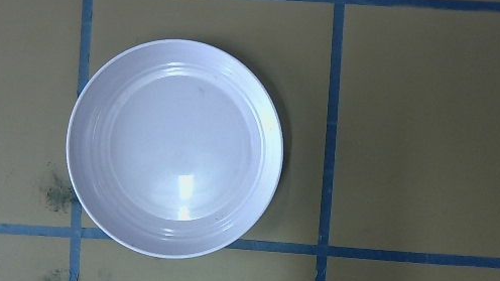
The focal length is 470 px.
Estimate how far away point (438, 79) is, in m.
0.44
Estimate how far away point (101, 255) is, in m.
0.46
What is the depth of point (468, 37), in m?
0.43
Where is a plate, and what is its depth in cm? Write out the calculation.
Pixel: (175, 132)
Edge pixels: (174, 39), (174, 257)
Size in the image = 257 − 39 = 218 px
Actual size ≈ 20.0 cm
Distance = focal length × actual size ÷ size in the image = 470 × 20.0 ÷ 218 = 43.1 cm
